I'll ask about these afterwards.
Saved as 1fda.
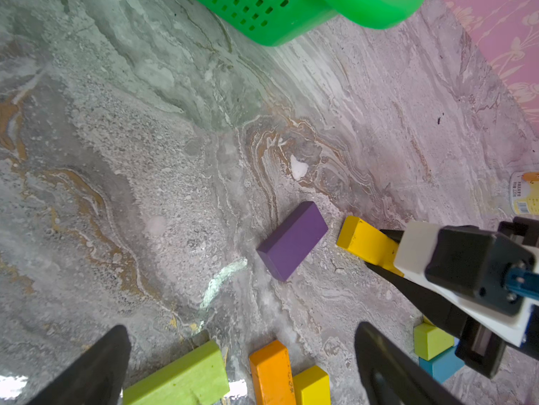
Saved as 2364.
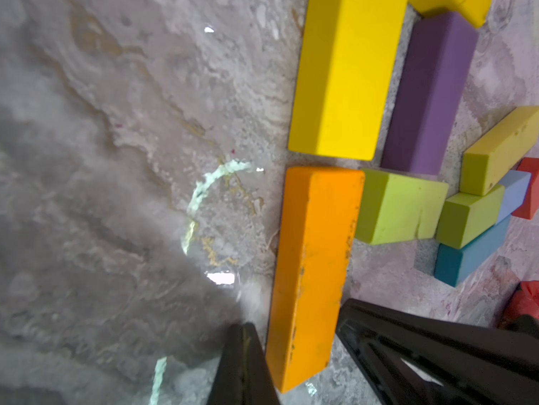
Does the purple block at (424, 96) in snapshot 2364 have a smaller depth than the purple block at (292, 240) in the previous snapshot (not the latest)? yes
